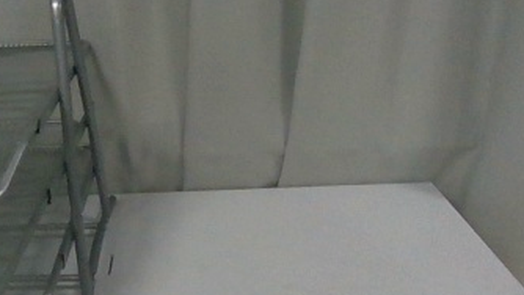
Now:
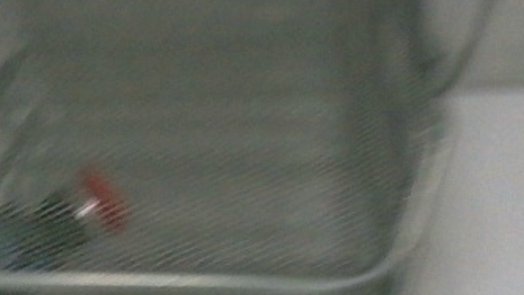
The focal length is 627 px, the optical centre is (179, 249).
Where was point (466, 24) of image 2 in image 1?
[174, 142]
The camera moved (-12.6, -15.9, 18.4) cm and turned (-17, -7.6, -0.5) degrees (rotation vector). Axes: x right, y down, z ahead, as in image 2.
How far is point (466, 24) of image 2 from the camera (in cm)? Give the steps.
Same point in image 1: (174, 142)
Lens distortion: small
With the camera's turn undone = (174, 142) rotated by (17, 7.6, 0.5) degrees = (264, -68)
Parallax in x = 264 - 466 = -202 px
Pixels from centre = 264 - 179 = 85 px
Depth = (focal length * move right - pixels from centre * move ahead) / parallax = (627 * (-12.6) - 85 * 18.4) / (-202) = (-7900.2 - 1564) / (-202) = -9464.2 / (-202) = 46.9 cm
